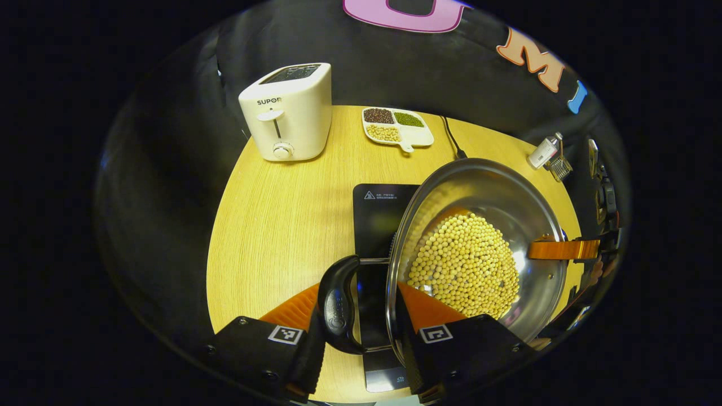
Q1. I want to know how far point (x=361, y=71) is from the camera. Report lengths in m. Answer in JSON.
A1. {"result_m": 0.281}

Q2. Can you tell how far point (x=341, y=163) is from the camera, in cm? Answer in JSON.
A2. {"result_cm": 31.6}

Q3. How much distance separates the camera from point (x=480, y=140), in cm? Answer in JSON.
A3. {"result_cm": 40.7}

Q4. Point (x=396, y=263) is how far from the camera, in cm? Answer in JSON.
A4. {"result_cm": 11.3}

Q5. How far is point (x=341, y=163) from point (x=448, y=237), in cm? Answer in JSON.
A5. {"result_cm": 22.7}

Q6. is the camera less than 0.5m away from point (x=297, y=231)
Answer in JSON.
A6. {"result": true}

